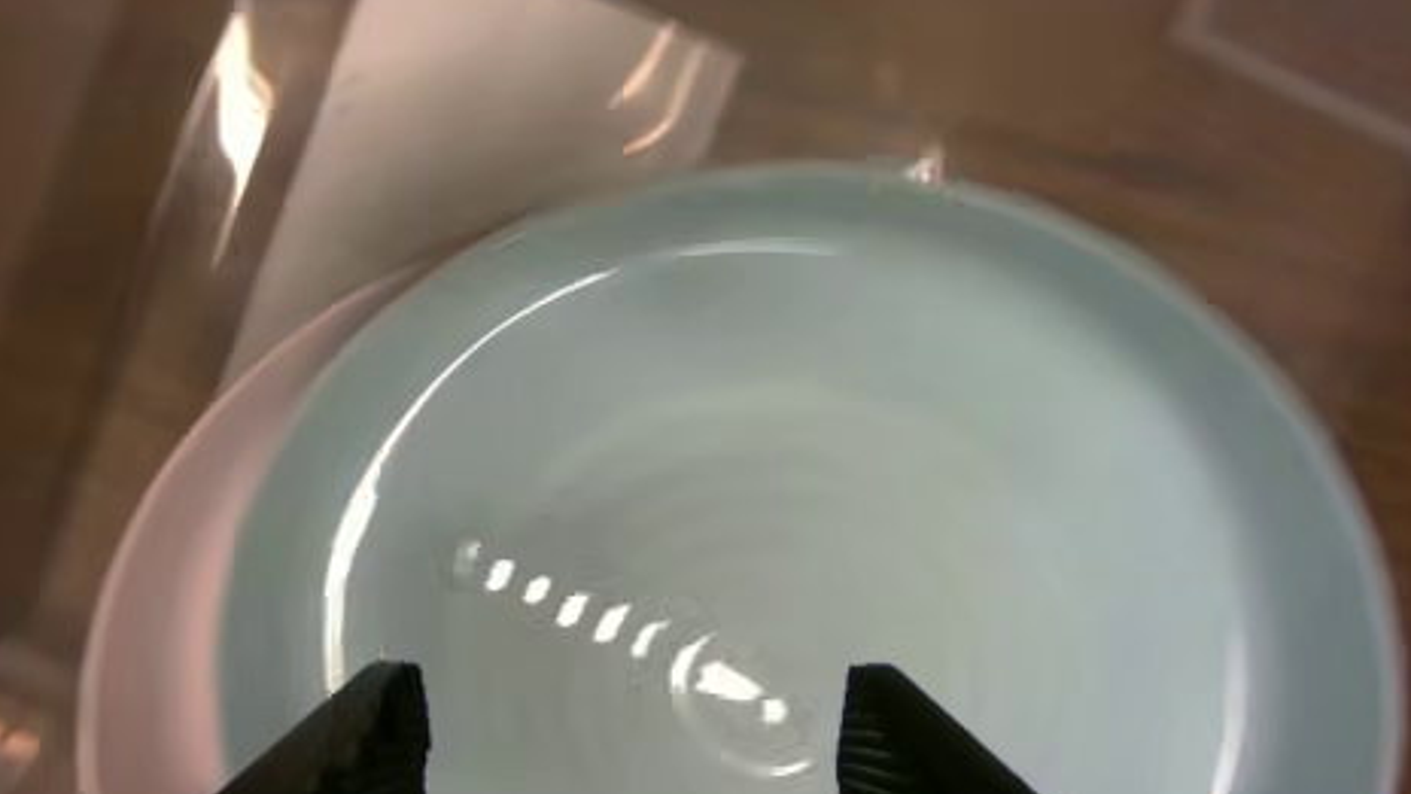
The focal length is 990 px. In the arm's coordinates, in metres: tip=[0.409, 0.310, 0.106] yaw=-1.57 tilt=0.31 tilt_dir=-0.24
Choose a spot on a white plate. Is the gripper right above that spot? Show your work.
White plate: pixel (795, 421)
Where the gripper would land: (577, 478)
Error right in the image: about 0.042 m
Error up in the image: about 0.011 m
Image right, in the arm's axes = (cos(yaw), sin(yaw)) = (cos(-1.57), sin(-1.57)) = (0.001, -1.000)
Image up, in the arm's axes = (-sin(yaw), cos(yaw)) = (1.000, 0.001)
Move = error right * image right + error up * image up = 0.042 * (0.001, -1.000) + 0.011 * (1.000, 0.001) = (0.011, -0.042) m
Target = tip + move = (0.409, 0.310) + (0.011, -0.042) = (0.420, 0.268) m
Length of the move = sqrt(0.011^2 + (-0.042)^2) = 0.043 m
Lined up (within 0.02 m)? 0.043 >= 0.02, so no
